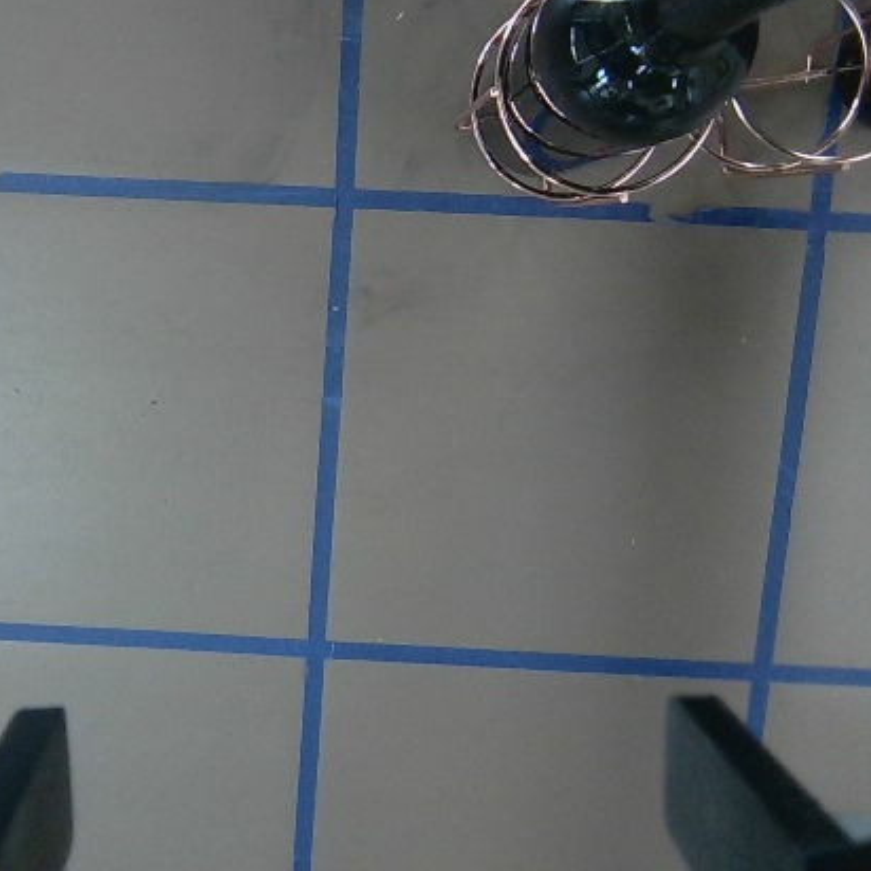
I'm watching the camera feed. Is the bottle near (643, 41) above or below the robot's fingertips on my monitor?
above

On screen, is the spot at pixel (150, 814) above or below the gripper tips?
below

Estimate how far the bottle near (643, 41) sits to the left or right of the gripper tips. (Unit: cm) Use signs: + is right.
9.8

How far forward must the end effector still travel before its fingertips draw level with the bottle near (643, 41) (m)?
0.157

